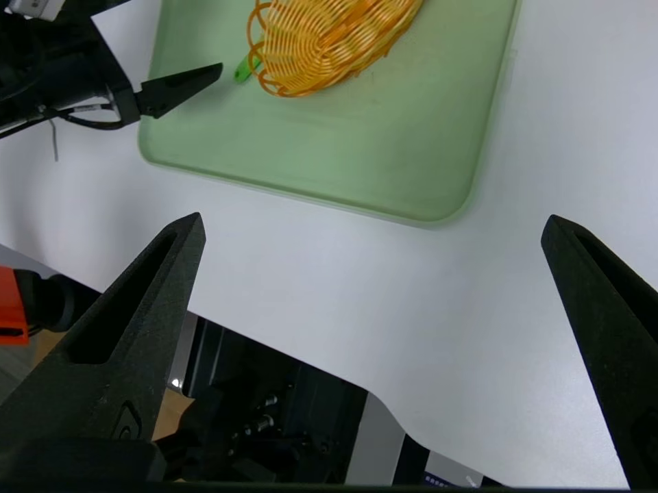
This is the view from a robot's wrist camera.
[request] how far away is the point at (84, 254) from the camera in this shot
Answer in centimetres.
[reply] The depth is 56.6 cm.
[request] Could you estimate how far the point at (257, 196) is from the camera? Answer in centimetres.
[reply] It's 43.3 cm away.
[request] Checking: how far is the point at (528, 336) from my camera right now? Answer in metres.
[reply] Around 0.310 m.
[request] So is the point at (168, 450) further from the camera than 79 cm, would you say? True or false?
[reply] false
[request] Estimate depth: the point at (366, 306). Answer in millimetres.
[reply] I'd say 372 mm.
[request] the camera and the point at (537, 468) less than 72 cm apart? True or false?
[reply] true
